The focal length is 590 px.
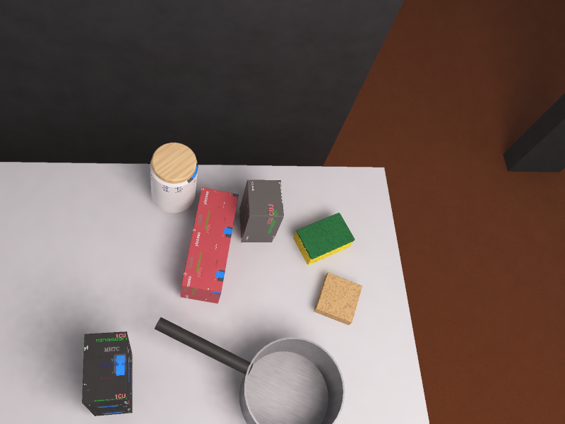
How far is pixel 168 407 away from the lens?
101.3 centimetres

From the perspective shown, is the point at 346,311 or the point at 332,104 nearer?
the point at 346,311

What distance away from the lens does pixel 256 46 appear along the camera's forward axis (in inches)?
51.56

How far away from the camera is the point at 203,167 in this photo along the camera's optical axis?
1222 millimetres

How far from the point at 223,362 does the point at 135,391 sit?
0.176 meters

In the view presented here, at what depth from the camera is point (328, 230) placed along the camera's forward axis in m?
1.167

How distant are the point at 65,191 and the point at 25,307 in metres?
0.237

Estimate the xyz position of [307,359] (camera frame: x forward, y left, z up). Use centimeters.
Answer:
(108.7, -4.6, -27.3)

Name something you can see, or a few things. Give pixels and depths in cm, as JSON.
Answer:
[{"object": "box", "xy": [209, 246], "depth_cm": 107.3}, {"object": "pot", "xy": [278, 379], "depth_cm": 106.3}]

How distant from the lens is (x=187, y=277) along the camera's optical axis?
1.041 meters

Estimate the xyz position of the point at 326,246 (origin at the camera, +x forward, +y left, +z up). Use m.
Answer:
(1.152, -0.087, -0.067)

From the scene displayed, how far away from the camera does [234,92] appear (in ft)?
4.791

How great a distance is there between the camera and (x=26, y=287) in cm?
105.5

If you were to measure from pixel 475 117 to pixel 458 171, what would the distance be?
273mm

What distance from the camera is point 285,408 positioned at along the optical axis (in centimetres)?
104.4

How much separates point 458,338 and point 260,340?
40.20 inches

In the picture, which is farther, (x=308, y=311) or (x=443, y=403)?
(x=443, y=403)

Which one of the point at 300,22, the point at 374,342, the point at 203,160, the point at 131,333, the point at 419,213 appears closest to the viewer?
the point at 131,333
